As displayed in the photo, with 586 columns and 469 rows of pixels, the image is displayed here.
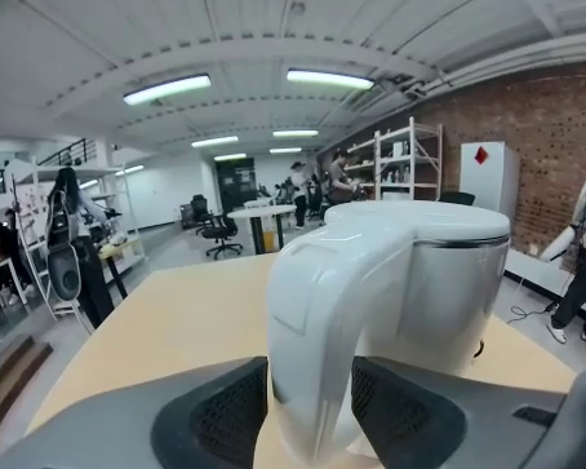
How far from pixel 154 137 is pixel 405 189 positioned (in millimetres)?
6002

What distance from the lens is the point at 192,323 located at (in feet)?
1.392

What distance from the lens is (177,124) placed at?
13.458 ft

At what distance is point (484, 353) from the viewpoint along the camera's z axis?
208 millimetres

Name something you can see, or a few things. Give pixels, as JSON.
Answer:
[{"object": "handle", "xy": [310, 322]}]

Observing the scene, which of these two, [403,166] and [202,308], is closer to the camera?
[202,308]

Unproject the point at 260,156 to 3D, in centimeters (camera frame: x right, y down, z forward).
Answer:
(-101.0, -236.3, 585.5)

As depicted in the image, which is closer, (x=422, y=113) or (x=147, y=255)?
(x=422, y=113)

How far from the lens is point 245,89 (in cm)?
322.6

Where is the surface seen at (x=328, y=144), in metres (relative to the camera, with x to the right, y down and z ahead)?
(1.070, -2.871, 5.920)

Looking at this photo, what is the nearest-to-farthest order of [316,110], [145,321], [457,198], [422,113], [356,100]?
[145,321]
[457,198]
[422,113]
[356,100]
[316,110]

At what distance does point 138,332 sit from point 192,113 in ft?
15.472

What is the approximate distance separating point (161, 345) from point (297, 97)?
15.134 ft

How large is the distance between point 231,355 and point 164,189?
695.3cm

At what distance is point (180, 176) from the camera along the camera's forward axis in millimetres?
5816

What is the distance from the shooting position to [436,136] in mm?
2611

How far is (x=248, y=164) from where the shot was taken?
584.8 centimetres

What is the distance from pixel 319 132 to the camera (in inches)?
220.69
